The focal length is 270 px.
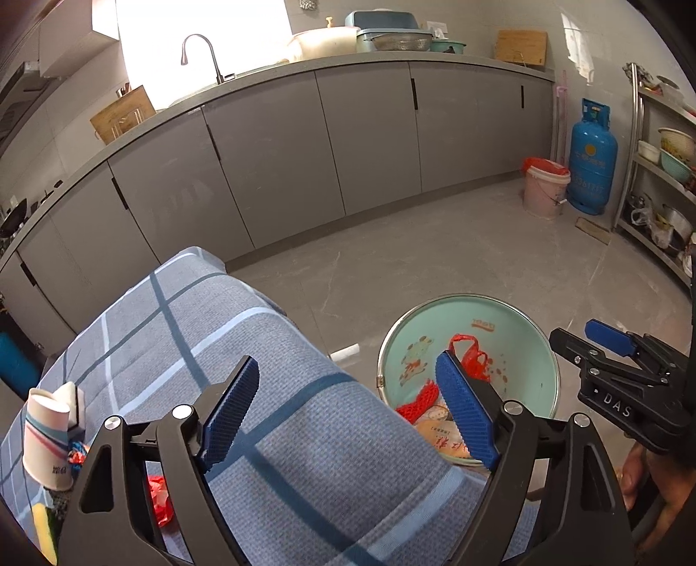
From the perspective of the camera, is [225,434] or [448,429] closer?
[225,434]

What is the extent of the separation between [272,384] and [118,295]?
4.213ft

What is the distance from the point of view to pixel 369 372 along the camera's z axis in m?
0.710

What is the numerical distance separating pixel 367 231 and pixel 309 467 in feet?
3.714

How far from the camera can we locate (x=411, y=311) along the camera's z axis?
0.321 metres

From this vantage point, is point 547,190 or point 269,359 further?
point 547,190

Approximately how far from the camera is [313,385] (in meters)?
0.172

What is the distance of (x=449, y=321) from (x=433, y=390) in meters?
0.150

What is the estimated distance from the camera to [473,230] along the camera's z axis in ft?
3.555

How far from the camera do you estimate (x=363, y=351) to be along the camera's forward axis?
0.764 metres

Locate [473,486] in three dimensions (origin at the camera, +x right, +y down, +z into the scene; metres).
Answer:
(0.071, 0.110, 0.105)

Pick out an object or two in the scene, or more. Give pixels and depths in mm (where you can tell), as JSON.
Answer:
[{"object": "sink tap", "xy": [218, 75], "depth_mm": 905}, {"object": "blue gas cylinder", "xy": [593, 161]}, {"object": "red scrap", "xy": [158, 496]}, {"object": "pink bucket", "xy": [546, 187], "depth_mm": 947}, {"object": "paper cup", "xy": [45, 439]}]

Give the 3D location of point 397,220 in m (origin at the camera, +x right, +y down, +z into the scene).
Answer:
(0.251, -0.310, 1.226)

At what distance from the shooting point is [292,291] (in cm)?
100.7

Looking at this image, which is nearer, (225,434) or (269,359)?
(225,434)

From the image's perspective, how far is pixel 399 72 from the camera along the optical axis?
0.821 m

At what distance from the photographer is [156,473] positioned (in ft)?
0.414

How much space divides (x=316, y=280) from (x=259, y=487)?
3.013ft
